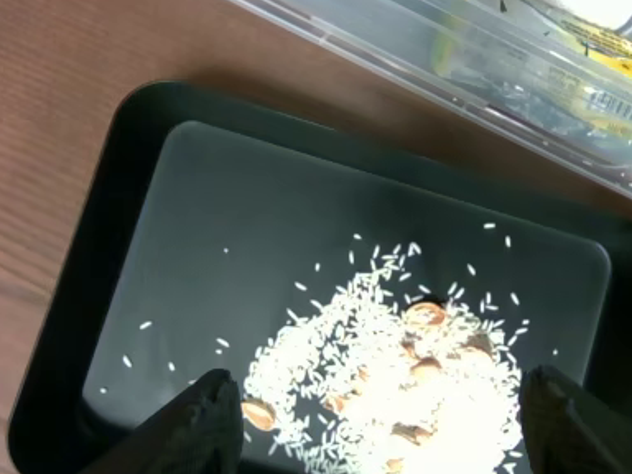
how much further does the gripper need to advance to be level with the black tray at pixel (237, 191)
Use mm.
Along the tool axis, the black tray at pixel (237, 191) sits beyond the tool tip by 183 mm.
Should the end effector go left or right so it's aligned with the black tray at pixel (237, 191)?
With respect to the fingers, the black tray at pixel (237, 191) is located on the left.
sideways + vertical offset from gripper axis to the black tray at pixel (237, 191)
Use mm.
The sideways and vertical offset from the gripper's axis to the black tray at pixel (237, 191) is 72 mm left and 44 mm down.
